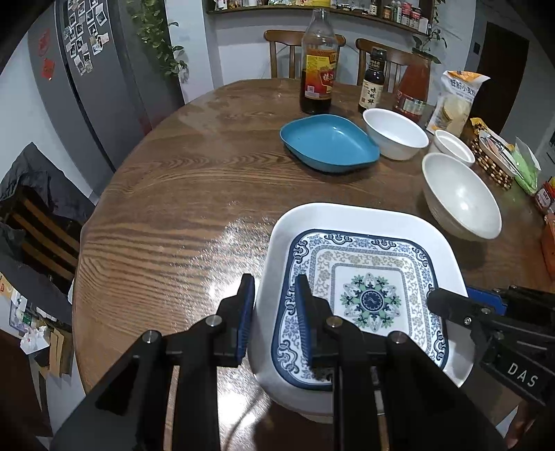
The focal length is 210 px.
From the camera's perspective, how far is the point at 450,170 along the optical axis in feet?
0.73

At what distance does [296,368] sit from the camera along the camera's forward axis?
0.10 meters

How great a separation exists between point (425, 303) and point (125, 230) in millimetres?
321

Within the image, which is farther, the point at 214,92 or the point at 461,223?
the point at 214,92

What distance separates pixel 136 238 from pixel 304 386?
0.761ft

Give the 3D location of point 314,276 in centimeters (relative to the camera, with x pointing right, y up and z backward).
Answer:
(2.4, -3.4, -14.0)

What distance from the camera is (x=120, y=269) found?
19.0 cm

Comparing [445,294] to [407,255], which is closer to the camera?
[445,294]

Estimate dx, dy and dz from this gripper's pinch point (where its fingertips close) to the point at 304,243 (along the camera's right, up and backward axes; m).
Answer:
(0.019, 0.023, -0.027)

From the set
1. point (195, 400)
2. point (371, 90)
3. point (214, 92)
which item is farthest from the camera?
point (214, 92)

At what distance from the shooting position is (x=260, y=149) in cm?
29.9

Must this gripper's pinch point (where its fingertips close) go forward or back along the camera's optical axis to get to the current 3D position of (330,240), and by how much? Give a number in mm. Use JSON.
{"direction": "forward", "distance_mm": 27}

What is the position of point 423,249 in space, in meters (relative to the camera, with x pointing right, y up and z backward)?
(0.122, -0.019, -0.148)

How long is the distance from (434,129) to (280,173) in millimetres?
389

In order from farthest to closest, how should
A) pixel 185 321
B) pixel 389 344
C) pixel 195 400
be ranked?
1. pixel 185 321
2. pixel 389 344
3. pixel 195 400

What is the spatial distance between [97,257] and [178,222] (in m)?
0.13

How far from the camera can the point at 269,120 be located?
1.157 feet

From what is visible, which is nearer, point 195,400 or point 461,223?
point 195,400

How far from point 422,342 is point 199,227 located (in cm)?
23.0

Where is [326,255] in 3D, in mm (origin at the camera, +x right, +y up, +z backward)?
(34, -20, -150)

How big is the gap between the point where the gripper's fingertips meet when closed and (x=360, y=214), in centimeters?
8.4

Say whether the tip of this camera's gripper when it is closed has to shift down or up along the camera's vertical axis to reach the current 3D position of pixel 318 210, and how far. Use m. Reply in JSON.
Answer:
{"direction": "up", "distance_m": 0.047}

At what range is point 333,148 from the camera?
0.30 meters

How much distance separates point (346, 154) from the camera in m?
0.29

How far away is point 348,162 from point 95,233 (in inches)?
14.75

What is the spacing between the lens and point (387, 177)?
0.27m

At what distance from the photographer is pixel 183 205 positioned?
0.24m
